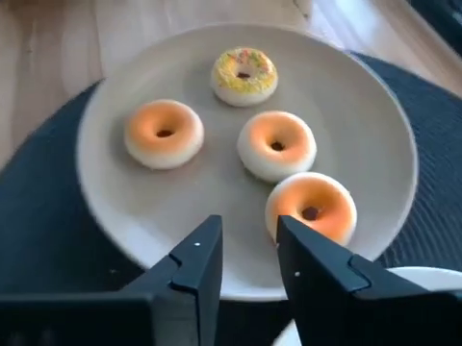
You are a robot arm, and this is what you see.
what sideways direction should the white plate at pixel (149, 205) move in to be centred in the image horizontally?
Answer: right
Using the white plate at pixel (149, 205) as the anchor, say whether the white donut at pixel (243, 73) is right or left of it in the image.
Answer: right
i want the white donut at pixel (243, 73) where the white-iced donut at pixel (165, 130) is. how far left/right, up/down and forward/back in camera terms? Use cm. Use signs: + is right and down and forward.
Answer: (-5.2, +4.4, -2.5)
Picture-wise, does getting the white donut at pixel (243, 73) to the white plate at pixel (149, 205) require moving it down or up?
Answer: down
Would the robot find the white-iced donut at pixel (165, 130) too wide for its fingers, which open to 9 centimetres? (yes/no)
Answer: no
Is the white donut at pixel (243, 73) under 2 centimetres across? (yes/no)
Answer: no
